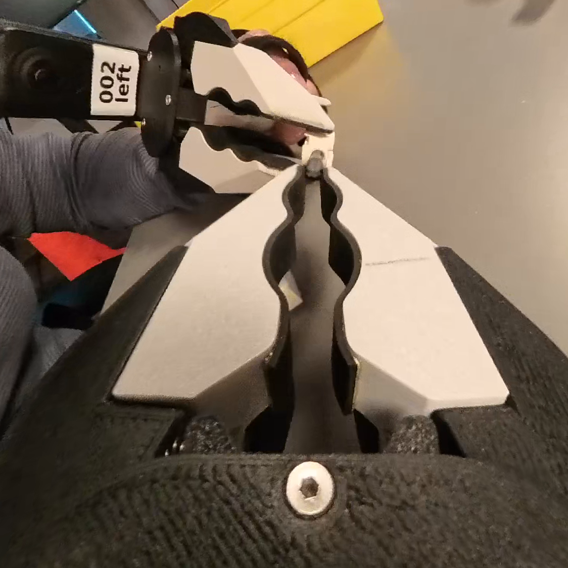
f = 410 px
Find which of point (566, 229) and point (325, 82) lies farther from the camera.
point (325, 82)
I'm trying to tell which is farther from the camera, point (135, 244) or point (329, 145).
point (135, 244)
Which of point (89, 366) and point (246, 507) is at the front, depth-wise?
point (246, 507)
